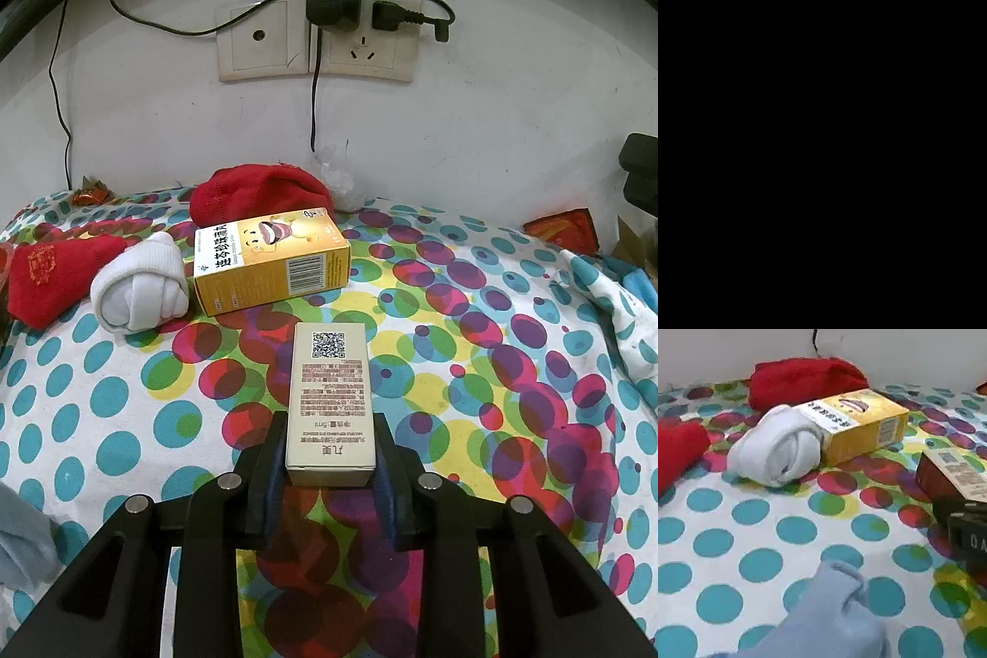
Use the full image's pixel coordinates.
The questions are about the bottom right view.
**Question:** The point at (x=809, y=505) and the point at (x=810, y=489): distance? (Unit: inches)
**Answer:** About 0.7 in

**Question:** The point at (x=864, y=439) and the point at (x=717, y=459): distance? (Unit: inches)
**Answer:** About 4.4 in

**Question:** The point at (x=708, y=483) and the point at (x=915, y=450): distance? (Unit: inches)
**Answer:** About 6.6 in

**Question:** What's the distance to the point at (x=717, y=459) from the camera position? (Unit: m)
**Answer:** About 0.276 m

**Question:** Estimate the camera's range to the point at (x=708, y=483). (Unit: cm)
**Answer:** About 25.3 cm

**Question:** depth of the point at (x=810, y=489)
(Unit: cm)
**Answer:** About 25.4 cm

